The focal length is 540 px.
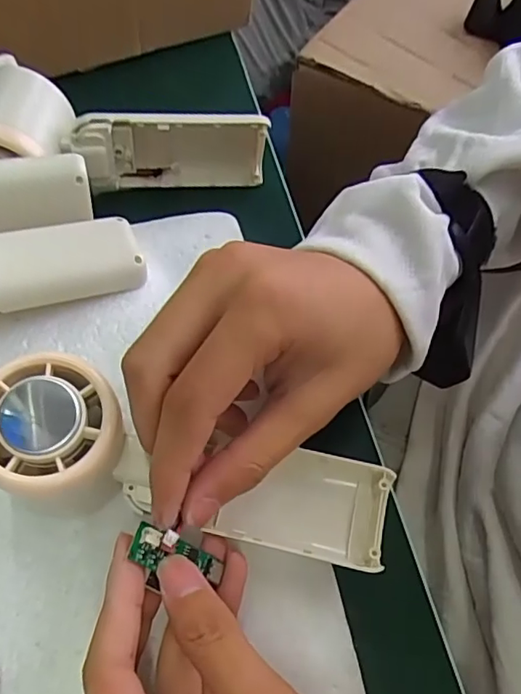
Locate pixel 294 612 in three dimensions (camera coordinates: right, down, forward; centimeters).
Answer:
(1.4, 11.3, 21.5)

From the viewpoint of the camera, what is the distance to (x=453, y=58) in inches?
18.26

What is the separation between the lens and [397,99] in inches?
16.63

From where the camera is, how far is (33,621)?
0.203m

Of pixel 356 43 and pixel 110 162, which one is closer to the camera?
pixel 110 162

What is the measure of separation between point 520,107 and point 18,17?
11.08 inches

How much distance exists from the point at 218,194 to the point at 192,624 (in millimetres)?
256

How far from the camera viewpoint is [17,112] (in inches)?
12.54

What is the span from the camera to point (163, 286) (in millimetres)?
297

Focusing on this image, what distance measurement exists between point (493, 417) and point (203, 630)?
10.13 inches

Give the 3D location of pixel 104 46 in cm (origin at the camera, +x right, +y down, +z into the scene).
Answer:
(-10.4, -18.7, 37.8)

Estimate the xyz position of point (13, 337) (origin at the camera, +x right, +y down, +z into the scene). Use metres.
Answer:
(-0.127, -0.002, 0.271)

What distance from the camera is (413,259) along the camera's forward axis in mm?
234

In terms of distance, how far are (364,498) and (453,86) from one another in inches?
13.66

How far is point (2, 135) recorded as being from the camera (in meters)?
0.279

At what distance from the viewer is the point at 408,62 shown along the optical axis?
0.453 meters

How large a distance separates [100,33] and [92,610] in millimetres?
344

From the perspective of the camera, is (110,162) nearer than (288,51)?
Yes

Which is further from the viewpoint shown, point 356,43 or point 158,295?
point 356,43

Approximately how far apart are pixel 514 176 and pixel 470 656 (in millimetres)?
262

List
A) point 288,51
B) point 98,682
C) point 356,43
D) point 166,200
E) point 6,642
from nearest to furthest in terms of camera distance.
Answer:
point 98,682, point 6,642, point 166,200, point 356,43, point 288,51

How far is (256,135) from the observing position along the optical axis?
0.319 m

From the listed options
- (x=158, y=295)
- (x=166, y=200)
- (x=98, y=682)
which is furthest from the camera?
(x=166, y=200)
